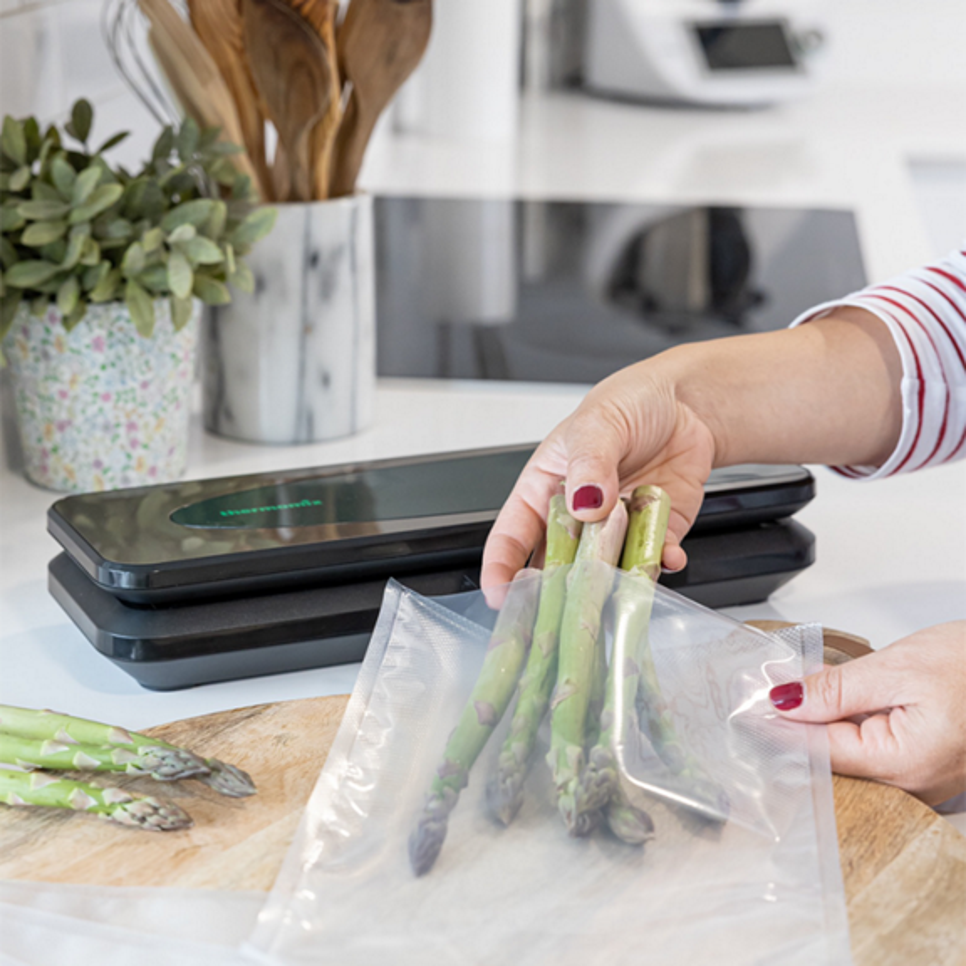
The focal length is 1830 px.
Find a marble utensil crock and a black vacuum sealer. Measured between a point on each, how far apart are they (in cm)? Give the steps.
Marble utensil crock: at (299, 331), depth ≈ 113.4 cm
Black vacuum sealer: at (342, 554), depth ≈ 87.0 cm
Gap across the image ≈ 13.7 cm
Depth gap = 113.4 - 87.0 = 26.4 cm
Straight-line distance = sqrt(gap across the image^2 + depth gap^2) = sqrt(13.7^2 + 26.4^2) = 29.7 cm
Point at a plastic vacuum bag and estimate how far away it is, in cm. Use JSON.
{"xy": [544, 872], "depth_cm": 69.4}
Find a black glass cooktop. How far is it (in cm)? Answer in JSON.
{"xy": [591, 282], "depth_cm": 163.6}
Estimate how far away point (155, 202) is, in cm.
101.4
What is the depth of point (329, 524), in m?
0.894
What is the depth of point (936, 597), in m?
0.971
